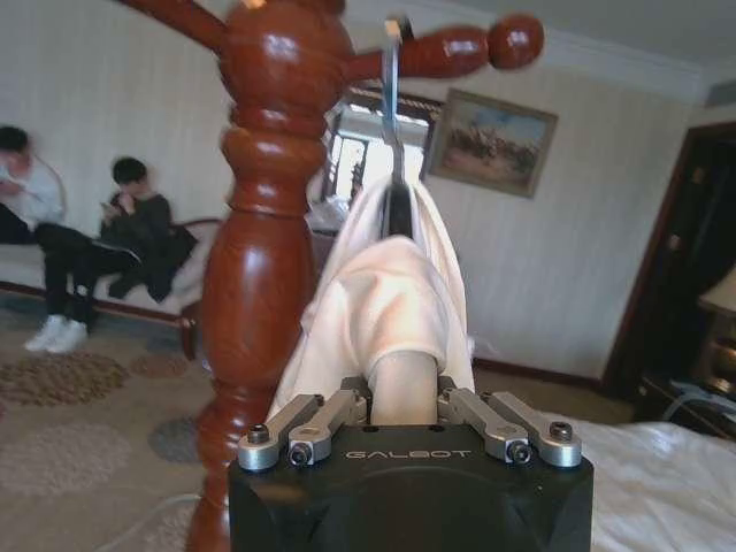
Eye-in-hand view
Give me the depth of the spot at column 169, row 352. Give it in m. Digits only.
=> 2.84
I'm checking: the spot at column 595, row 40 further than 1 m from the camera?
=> Yes.
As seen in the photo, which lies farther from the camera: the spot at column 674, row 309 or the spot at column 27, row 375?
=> spot at column 674, row 309
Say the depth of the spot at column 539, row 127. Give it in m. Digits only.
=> 3.26
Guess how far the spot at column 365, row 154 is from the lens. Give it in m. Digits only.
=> 3.23
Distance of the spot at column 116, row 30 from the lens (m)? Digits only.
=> 3.04
